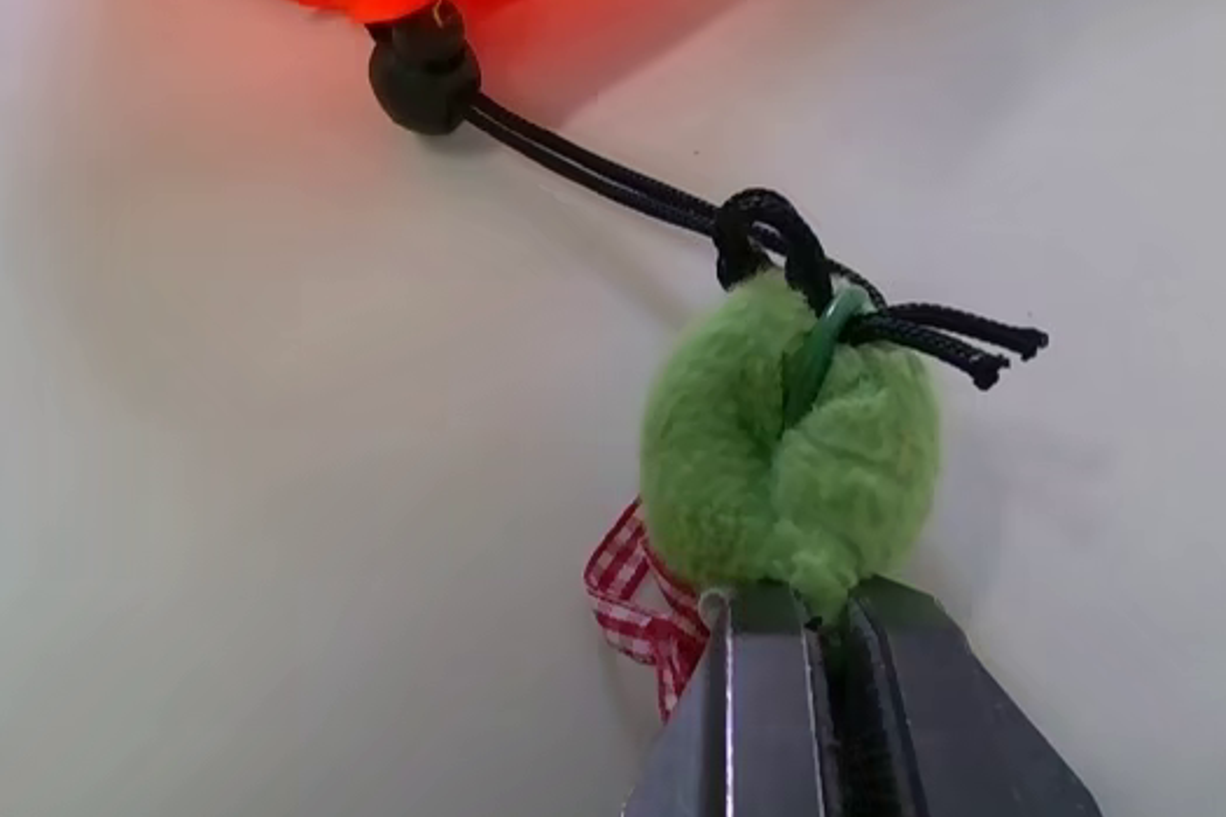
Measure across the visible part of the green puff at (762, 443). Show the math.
Physical size ≈ 3.3 cm
Edge pixels: (657, 381), (916, 535)
Apparent size = √((916 − 657)² + (535 − 381)²) = 301 px
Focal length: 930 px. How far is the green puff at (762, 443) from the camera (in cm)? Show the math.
Depth = focal length × physical size / apparent size = 930 × 3.3 / 301 = 10.2 cm
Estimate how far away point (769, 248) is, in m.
0.107
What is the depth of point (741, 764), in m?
0.063
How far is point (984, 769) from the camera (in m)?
0.065
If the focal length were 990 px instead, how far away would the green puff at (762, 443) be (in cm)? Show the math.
Depth = focal length × physical size / apparent size = 990 × 3.3 / 301 = 10.9 cm
